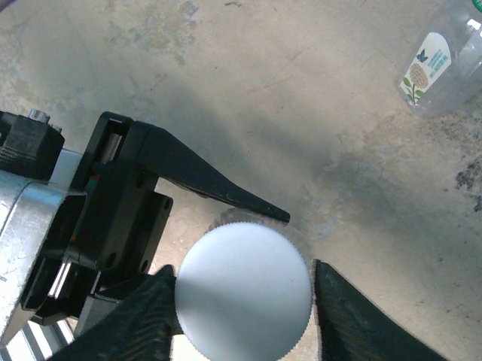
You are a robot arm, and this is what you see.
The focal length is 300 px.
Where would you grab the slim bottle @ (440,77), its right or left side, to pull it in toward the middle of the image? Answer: left
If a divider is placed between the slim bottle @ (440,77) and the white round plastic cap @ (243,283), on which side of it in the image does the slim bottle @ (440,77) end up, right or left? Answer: right
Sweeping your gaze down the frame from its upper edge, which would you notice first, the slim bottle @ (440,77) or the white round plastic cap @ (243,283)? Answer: the slim bottle
